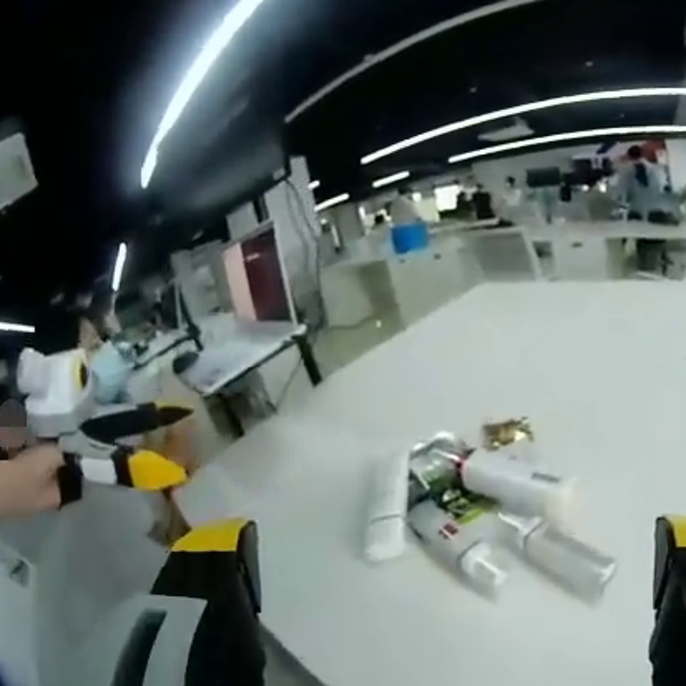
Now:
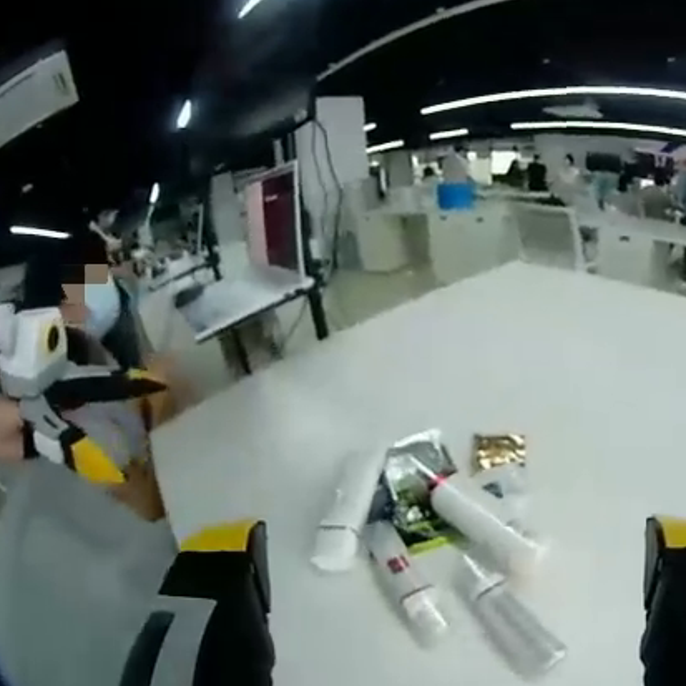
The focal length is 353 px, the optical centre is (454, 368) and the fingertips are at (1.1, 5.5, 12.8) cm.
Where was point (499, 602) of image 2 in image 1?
[544, 536]
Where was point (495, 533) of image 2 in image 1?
[524, 488]
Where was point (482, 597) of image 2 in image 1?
[528, 539]
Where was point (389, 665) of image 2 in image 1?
[461, 622]
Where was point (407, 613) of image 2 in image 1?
[465, 572]
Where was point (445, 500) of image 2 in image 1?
[474, 474]
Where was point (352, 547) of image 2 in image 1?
[402, 531]
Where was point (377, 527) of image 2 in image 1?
[420, 510]
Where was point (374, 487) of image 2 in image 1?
[407, 482]
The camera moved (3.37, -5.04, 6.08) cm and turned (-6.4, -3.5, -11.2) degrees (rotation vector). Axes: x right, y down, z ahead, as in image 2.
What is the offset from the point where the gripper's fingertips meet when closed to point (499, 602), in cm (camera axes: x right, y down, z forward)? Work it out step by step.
Match in image 1: (544, 536)
Lens distortion: too large to triangulate
Estimated depth ≈ 22.3 cm
Right of the camera ≈ 3.4 cm
Down from the camera ≈ 17.7 cm
Offset = (right, down, depth) − fingertips = (3.4, 17.7, 22.3) − (1.1, 5.5, 12.8) = (2.3, 12.2, 9.5) cm
Would the fingertips close on that exact spot? no
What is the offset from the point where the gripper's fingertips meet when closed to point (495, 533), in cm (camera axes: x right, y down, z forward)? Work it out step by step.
Match in image 1: (524, 488)
Lens distortion: too large to triangulate
Estimated depth ≈ 27.5 cm
Right of the camera ≈ 3.5 cm
Down from the camera ≈ 14.0 cm
Offset = (right, down, depth) − fingertips = (3.5, 14.0, 27.5) − (1.1, 5.5, 12.8) = (2.4, 8.5, 14.7) cm
Would the fingertips close on that exact spot? no
